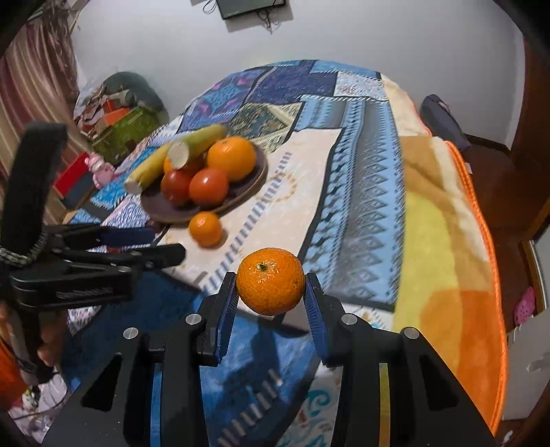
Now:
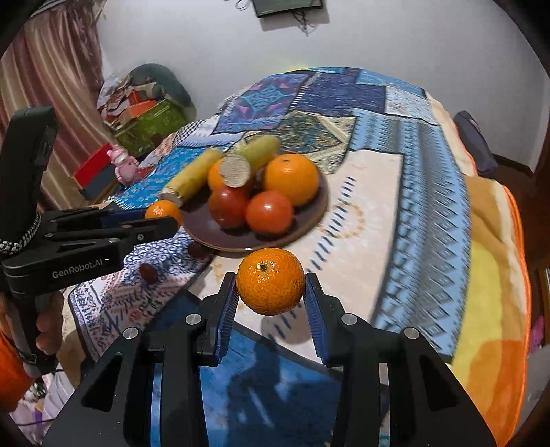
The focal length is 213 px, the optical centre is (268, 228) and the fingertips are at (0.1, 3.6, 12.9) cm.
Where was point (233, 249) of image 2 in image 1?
[181, 221]
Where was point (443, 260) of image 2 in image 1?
[372, 210]
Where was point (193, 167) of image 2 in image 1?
[151, 159]
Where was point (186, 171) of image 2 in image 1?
[145, 162]
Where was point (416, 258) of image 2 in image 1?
[342, 210]
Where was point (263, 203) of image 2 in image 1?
[202, 178]
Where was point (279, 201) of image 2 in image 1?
[216, 175]
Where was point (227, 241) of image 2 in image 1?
[178, 215]
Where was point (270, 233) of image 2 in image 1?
[209, 203]
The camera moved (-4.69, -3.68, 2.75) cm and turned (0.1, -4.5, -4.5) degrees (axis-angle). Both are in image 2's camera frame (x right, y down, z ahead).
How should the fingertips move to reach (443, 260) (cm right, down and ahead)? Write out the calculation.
Same point in image 1: (372, 210)
Lens distortion: too large to triangulate
Depth by eye ~ 14.1 cm
Right of the camera ~ 15.7 cm
Down from the camera ~ 2.9 cm
Offset = (right, down, depth) - fingertips = (15.7, 2.9, 14.1) - (0.1, 3.6, 12.9) = (15.6, -0.7, 1.2) cm
Between the fingers? no
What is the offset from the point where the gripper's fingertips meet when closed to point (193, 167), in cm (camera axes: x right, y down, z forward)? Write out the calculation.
Same point in image 1: (151, 159)
Lens distortion: too large to triangulate
Depth by eye ~ 26.4 cm
Right of the camera ~ -10.0 cm
Down from the camera ~ -8.1 cm
Offset = (right, down, depth) - fingertips = (-10.0, -8.1, 26.4) - (0.1, 3.6, 12.9) = (-10.1, -11.7, 13.5) cm
Between the fingers? no
